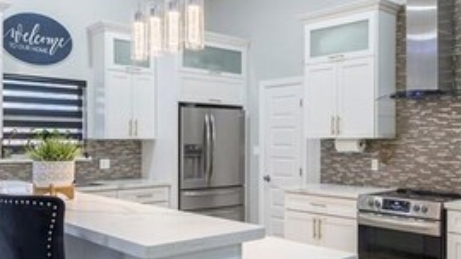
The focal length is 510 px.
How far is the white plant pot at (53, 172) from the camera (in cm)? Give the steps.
Opposite edges: (31, 173), (75, 173)
True size ≈ 23.1 cm
Size in pixels = 75 - 31 = 44 px
Depth = focal length · true size / size in pixels = 510 · 23.1 / 44 = 267.8 cm
